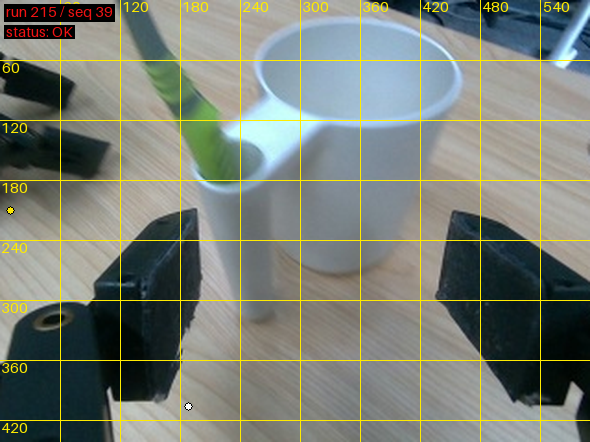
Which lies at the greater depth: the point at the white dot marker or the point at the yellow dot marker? The point at the yellow dot marker
